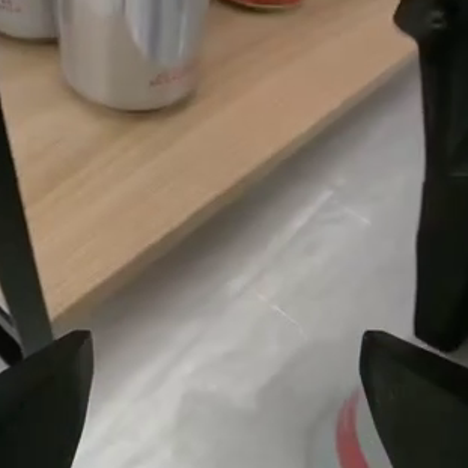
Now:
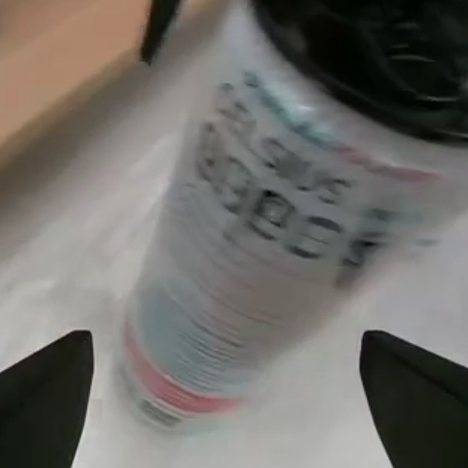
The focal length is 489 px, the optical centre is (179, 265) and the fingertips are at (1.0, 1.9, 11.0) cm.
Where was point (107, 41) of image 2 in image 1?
[304, 106]
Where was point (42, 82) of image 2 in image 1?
[241, 146]
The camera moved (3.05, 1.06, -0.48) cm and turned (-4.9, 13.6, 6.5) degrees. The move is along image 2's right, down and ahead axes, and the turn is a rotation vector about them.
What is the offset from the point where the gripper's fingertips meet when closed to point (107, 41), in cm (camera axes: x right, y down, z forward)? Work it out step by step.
Match in image 1: (304, 106)
Lens distortion: small
Without the rotation = (304, 106) rotated by (4.9, -13.6, -6.5) degrees = (166, 57)
Shift in x = 166 − 107 = 59 px
Pixels from centre = 166 − 179 = -13 px
Depth = (focal length × move right − pixels from centre × move ahead) ÷ shift = (489 × 3.05 − (-13) × (-0.48)) ÷ 59 = (1491.45 − 6.24) ÷ 59 = 1485.21 ÷ 59 = 25.2 cm
Right of the camera = (x − centre x) × depth ÷ focal length = (107 − 179) × 25.2 ÷ 489 = -3.7 cm
Down from the camera = (y − centre y) × depth ÷ focal length = (41 − 265) × 25.2 ÷ 489 = -11.5 cm
Offset = (right, down, depth) − fingertips = (-3.7, -11.5, 25.2) − (1.0, 1.9, 11.0) = (-4.7, -13.4, 14.2) cm
Between the fingers? no
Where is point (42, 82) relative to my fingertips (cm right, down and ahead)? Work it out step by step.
Match in image 1: (241, 146)
Lens distortion: small
Without the rotation = (241, 146) rotated by (4.9, -13.6, -6.5) degrees = (108, 101)
Shift in x = 108 − 42 = 66 px
Pixels from centre = 108 − 179 = -71 px
Depth = (focal length × move right − pixels from centre × move ahead) ÷ shift = (489 × 3.05 − (-71) × (-0.48)) ÷ 66 = (1491.45 − 34.08) ÷ 66 = 1457.37 ÷ 66 = 22.1 cm
Right of the camera = (x − centre x) × depth ÷ focal length = (42 − 179) × 22.1 ÷ 489 = -6.2 cm
Down from the camera = (y − centre y) × depth ÷ focal length = (82 − 265) × 22.1 ÷ 489 = -8.3 cm
Offset = (right, down, depth) − fingertips = (-6.2, -8.3, 22.1) − (1.0, 1.9, 11.0) = (-7.2, -10.2, 11.1) cm
Between the fingers? no
